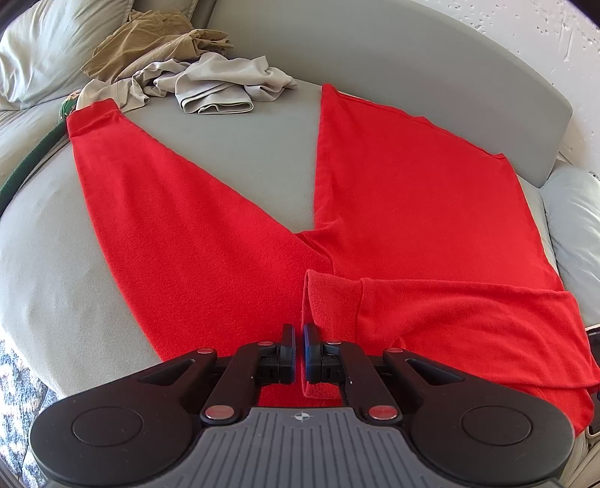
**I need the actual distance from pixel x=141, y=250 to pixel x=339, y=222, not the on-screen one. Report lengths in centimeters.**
16.4cm.

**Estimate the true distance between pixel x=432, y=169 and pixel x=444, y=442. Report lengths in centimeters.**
38.3cm.

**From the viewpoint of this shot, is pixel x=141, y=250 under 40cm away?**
Yep.

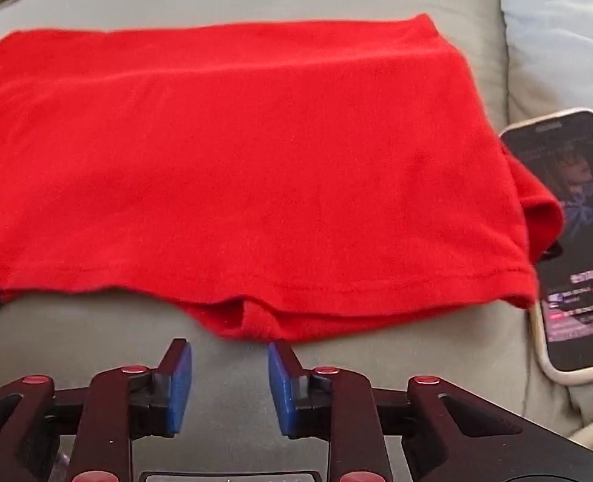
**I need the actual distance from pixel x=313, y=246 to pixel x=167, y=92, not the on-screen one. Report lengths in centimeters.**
14.3cm.

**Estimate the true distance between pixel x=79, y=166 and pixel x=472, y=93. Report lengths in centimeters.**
22.6cm.

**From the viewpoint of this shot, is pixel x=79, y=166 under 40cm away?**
Yep.

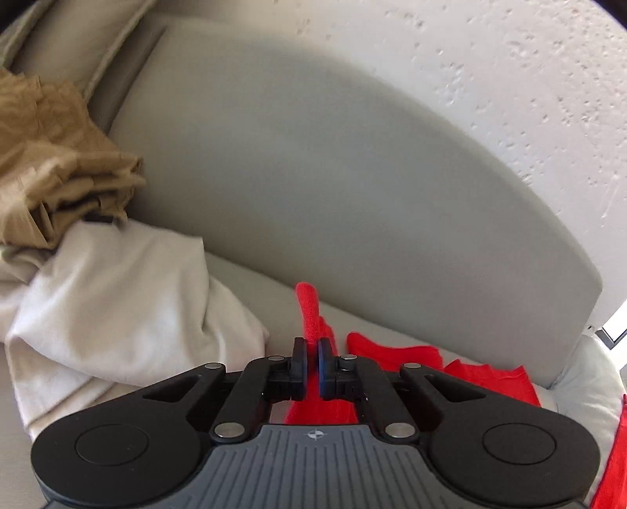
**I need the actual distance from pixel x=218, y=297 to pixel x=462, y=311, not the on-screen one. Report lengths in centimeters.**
31.9cm.

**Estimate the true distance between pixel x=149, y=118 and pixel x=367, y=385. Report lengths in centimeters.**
38.4cm.

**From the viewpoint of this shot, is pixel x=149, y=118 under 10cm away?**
Nope.

